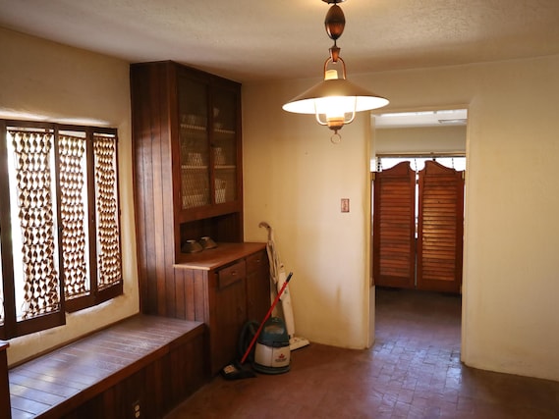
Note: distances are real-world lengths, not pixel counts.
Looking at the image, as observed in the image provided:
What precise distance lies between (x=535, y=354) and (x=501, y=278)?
2.01 ft

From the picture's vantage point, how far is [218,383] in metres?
3.35

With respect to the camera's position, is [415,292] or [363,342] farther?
[415,292]

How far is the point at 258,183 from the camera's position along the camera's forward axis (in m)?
4.21

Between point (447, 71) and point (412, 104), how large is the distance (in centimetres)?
35

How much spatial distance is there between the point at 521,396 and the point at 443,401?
0.56m

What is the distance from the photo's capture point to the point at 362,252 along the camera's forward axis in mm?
3877

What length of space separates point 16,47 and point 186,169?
1.33 meters

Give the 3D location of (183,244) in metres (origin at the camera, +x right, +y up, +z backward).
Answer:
(-0.79, -0.29, -3.74)

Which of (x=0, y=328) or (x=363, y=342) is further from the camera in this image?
(x=363, y=342)

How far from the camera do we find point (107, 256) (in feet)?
10.6

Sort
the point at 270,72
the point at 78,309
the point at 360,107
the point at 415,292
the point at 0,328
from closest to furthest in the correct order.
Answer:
1. the point at 360,107
2. the point at 0,328
3. the point at 78,309
4. the point at 270,72
5. the point at 415,292

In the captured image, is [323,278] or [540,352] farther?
[323,278]

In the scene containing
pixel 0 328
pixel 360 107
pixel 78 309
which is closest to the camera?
pixel 360 107

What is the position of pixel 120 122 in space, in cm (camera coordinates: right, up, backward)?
(-114, 63, -328)

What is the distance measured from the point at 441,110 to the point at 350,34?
1.28 meters

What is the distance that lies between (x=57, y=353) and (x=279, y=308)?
1.94m

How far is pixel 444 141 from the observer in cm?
592

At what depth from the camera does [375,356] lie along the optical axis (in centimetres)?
381

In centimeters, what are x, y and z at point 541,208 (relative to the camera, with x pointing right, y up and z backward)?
(190, 1, -331)

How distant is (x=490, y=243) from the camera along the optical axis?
348 cm

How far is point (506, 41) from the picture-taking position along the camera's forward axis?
2.82 meters

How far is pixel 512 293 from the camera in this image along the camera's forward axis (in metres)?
3.44
